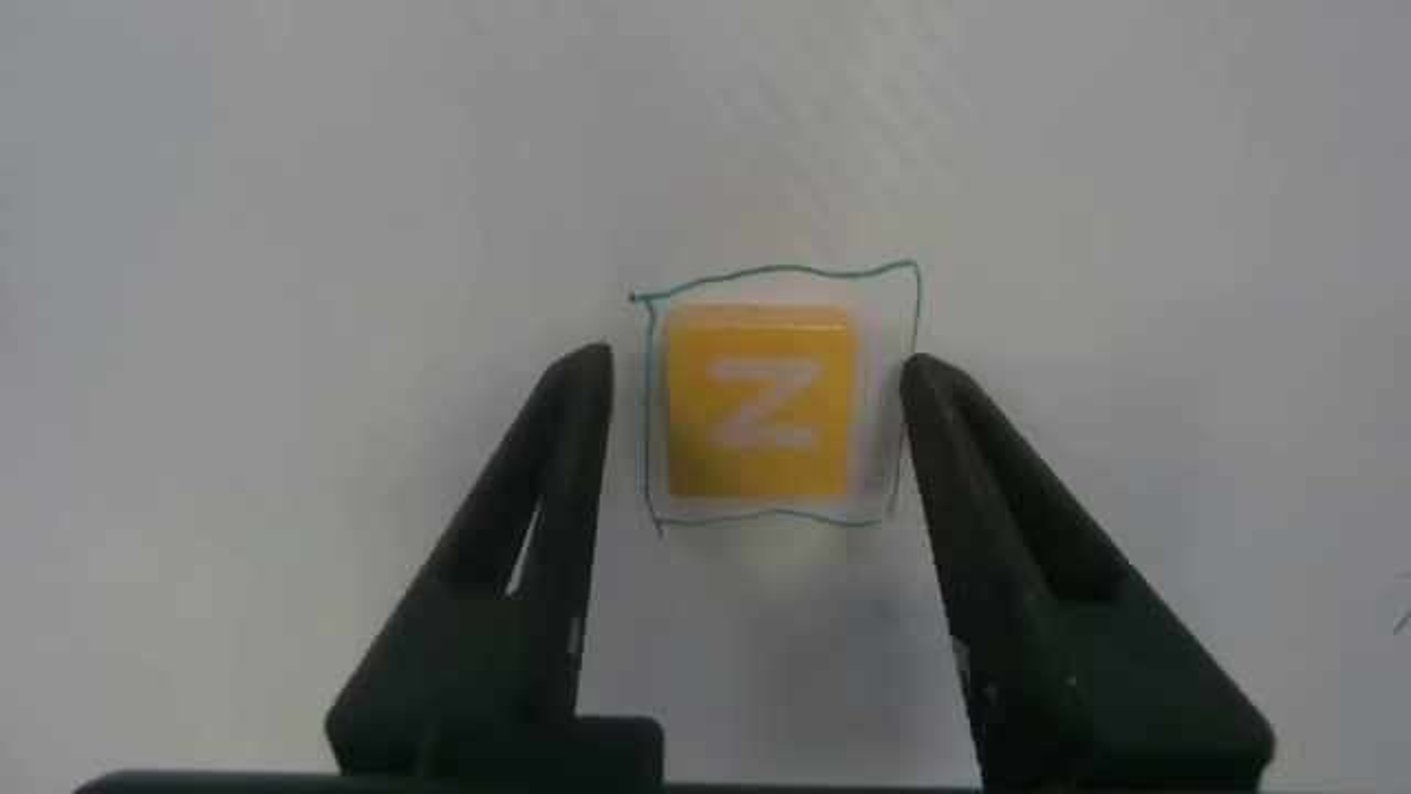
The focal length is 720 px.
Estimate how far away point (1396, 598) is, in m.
0.147
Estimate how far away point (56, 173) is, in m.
0.120
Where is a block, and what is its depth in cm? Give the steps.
Pixel: (757, 356)
Edge pixels: (760, 307), (760, 497)
Size in the image = 497 − 307 = 190 px
Actual size ≈ 3.4 cm
Depth = focal length × actual size / size in the image = 720 × 3.4 / 190 = 12.9 cm
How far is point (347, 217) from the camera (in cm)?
12.2
